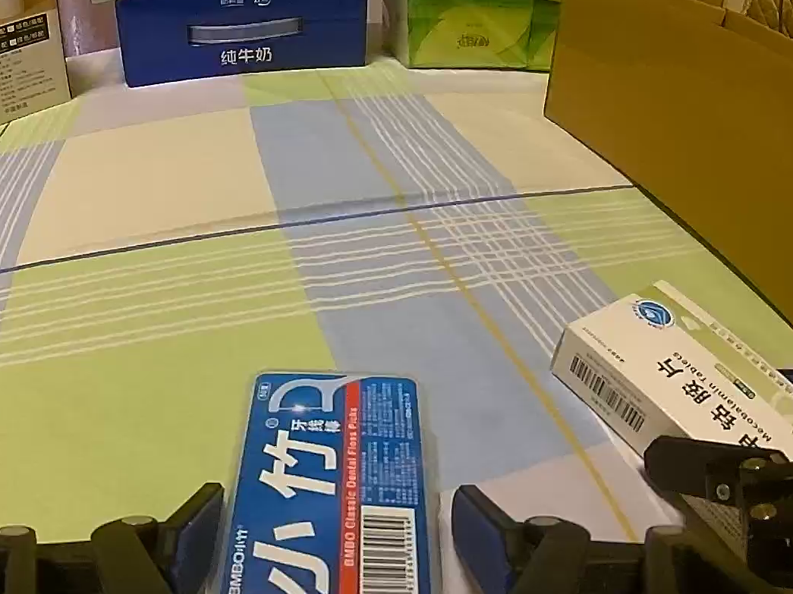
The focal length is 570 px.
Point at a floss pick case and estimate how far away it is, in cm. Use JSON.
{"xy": [328, 504], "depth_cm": 13.1}
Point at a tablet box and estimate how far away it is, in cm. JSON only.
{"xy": [674, 375], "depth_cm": 17.8}
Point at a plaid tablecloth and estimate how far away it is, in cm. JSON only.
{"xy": [120, 215], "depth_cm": 29.3}
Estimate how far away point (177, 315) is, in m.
0.235
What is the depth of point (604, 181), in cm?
34.0
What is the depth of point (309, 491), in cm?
13.3
